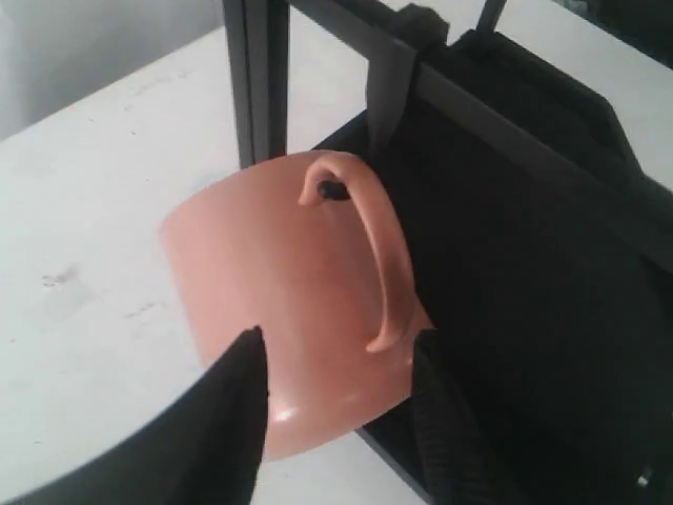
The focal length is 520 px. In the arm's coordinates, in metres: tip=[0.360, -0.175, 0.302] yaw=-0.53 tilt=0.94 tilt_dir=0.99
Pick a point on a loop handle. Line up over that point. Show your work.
Loop handle: pixel (384, 253)
Going straight down, the gripper lands at: (327, 419)
Error right in the picture ≈ 0.012 m
Error up in the picture ≈ 0.035 m
Picture right, in the arm's axes = (cos(yaw), sin(yaw)) = (cos(-0.53), sin(-0.53)) = (0.863, -0.506)
Picture up, in the arm's axes = (-sin(yaw), cos(yaw)) = (0.506, 0.863)
Move = error right · picture right + error up · picture up = 0.012 · (0.863, -0.506) + 0.035 · (0.506, 0.863) = (0.028, 0.024) m
Target = tip + move = (0.360, -0.175) + (0.028, 0.024) = (0.388, -0.151) m
Length of the move = √(0.028² + 0.024²) = 0.037 m
Lined up to begin with (within 0.02 m)? 0.037 ≥ 0.02, so no
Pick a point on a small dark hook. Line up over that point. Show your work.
Small dark hook: pixel (334, 190)
Going straight down, the gripper lands at: (327, 419)
Error right in the picture ≈ -0.001 m
Error up in the picture ≈ 0.060 m
Picture right, in the arm's axes = (cos(yaw), sin(yaw)) = (cos(-0.53), sin(-0.53)) = (0.863, -0.506)
Picture up, in the arm's axes = (-sin(yaw), cos(yaw)) = (0.506, 0.863)
Move = error right · picture right + error up · picture up = -0.001 · (0.863, -0.506) + 0.060 · (0.506, 0.863) = (0.029, 0.052) m
Target = tip + move = (0.360, -0.175) + (0.029, 0.052) = (0.389, -0.123) m
Length of the move = √(0.029² + 0.052²) = 0.060 m
Lined up to begin with (within 0.02 m)? 0.060 ≥ 0.02, so no
